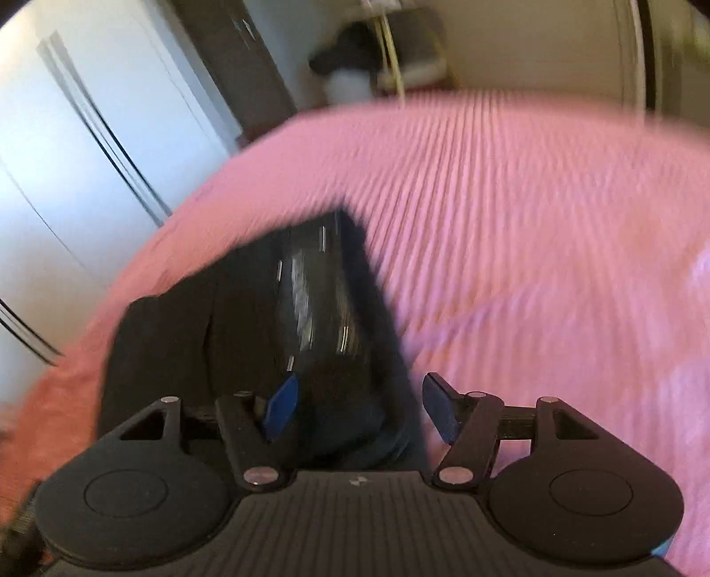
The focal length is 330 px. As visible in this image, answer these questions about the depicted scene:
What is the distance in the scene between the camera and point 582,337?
22.5 cm

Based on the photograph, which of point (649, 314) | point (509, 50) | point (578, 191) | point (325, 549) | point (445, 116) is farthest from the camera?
point (509, 50)

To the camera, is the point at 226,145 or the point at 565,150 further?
the point at 226,145

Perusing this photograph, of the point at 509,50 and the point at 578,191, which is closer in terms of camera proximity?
the point at 578,191

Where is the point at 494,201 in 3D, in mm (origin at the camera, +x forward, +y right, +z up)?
(359, 157, 127)

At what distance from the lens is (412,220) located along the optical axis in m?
0.385

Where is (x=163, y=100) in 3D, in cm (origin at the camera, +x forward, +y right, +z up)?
(116.9, -93.0, 99.4)

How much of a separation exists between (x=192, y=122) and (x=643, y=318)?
5.893 feet

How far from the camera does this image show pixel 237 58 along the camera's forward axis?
252.8 cm

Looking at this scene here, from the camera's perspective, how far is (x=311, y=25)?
6.492ft

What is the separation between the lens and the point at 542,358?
23.1cm

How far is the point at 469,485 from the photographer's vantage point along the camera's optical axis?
0.055m

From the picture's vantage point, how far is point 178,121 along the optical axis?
4.168ft

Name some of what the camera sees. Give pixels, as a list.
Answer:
- pants (275,337)

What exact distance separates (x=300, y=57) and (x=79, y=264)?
7.970 feet

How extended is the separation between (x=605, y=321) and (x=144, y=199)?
169.4 cm

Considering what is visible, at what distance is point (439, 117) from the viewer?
1.881 ft

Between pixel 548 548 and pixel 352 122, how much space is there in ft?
2.632
